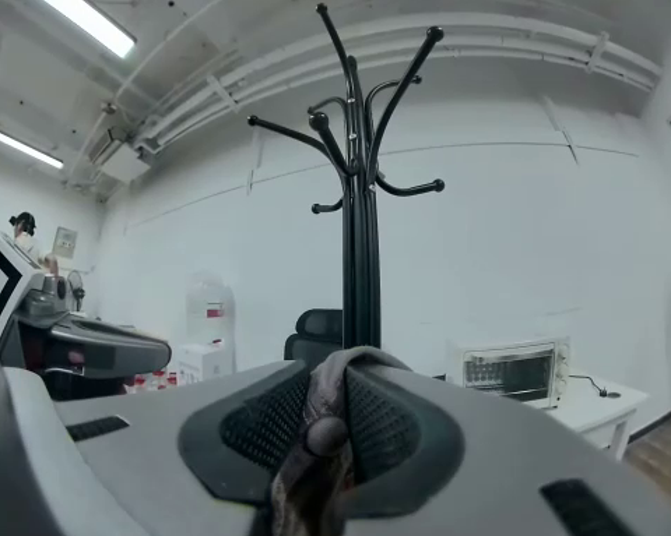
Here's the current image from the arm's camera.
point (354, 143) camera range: 0.315 m
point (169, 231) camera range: 1.979 m
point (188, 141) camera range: 2.221 m
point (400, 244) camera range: 1.227 m
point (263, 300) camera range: 1.469 m
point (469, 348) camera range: 0.636 m
